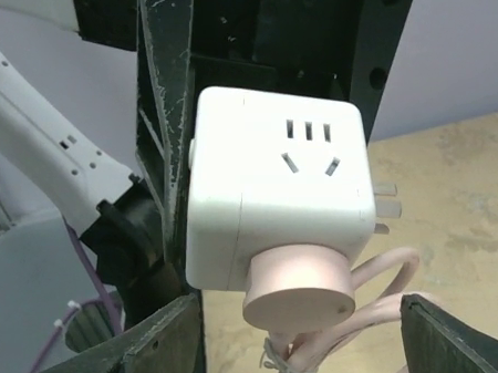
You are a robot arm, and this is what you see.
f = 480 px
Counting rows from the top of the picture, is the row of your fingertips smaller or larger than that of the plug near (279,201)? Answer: larger
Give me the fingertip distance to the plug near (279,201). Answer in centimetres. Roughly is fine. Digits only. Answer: 3
